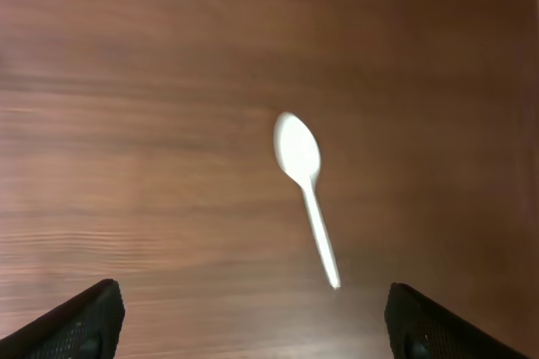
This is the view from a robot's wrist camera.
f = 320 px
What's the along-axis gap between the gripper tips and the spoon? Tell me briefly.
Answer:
21.3 cm in the pointing direction.
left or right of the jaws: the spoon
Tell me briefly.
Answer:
That's right.
